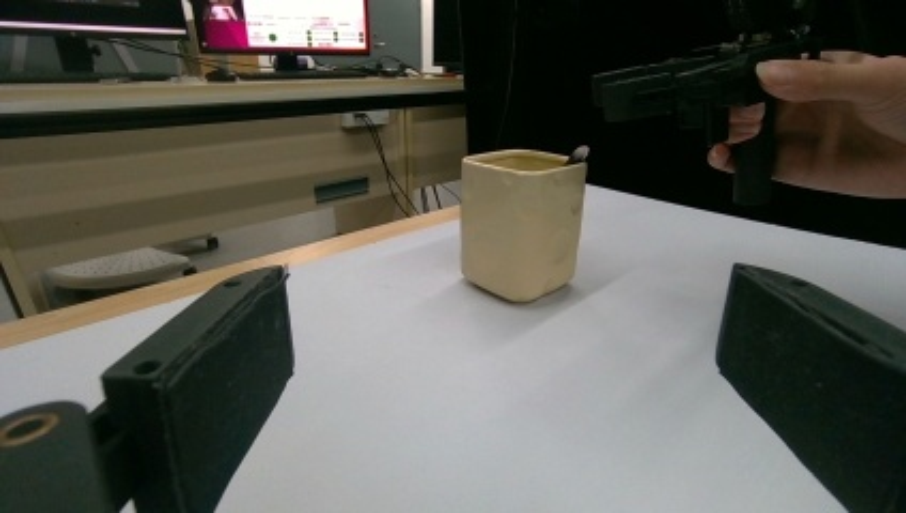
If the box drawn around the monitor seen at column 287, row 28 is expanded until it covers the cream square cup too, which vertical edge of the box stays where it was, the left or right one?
left
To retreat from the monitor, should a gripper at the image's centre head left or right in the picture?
right
